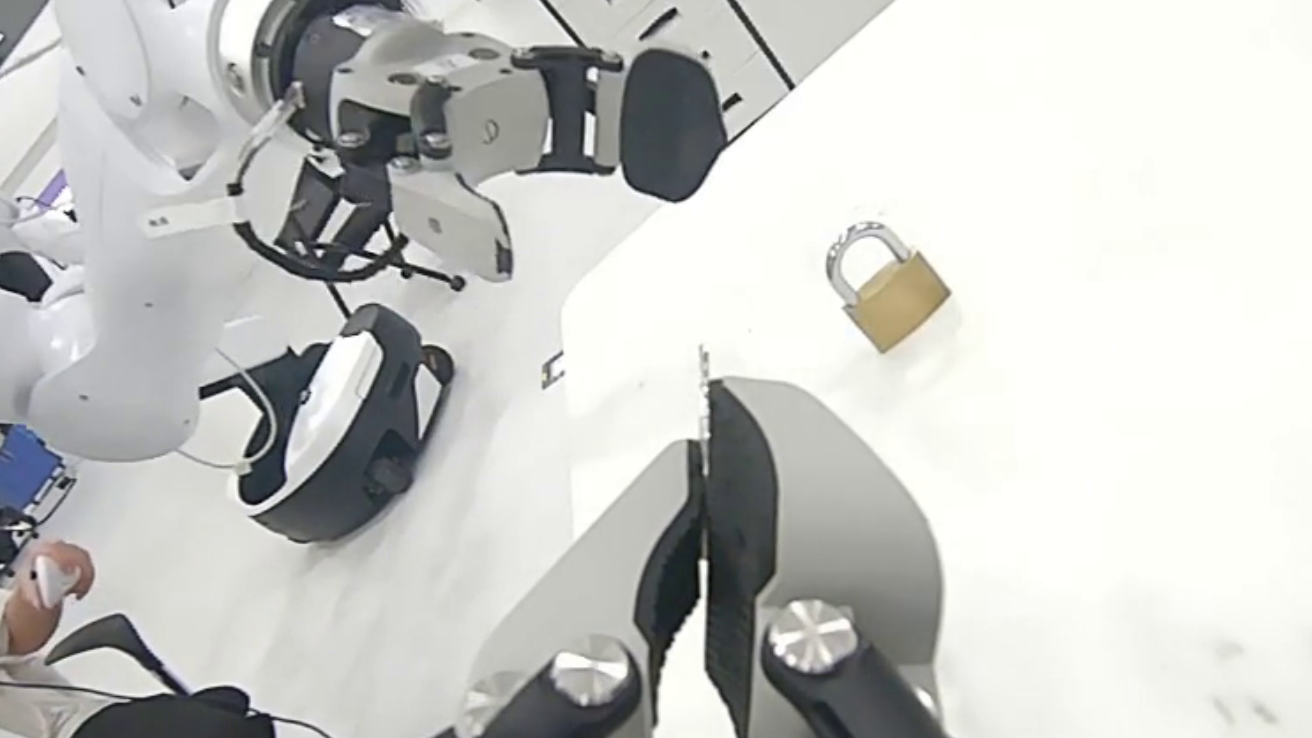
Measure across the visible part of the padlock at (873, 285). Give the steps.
Physical span: about 3.9 cm
Endpoints: (846, 309), (913, 252)
Apparent span = sqrt((913 - 846)^2 + (309 - 252)^2) = 88 px
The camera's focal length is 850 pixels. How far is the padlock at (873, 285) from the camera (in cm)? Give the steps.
Depth = focal length * physical span / apparent span = 850 * 3.9 / 88 = 37.7 cm
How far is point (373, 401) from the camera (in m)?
2.12
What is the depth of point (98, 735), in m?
0.99
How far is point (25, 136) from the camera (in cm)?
486.0
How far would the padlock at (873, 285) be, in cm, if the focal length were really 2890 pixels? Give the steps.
Depth = focal length * physical span / apparent span = 2890 * 3.9 / 88 = 128.1 cm
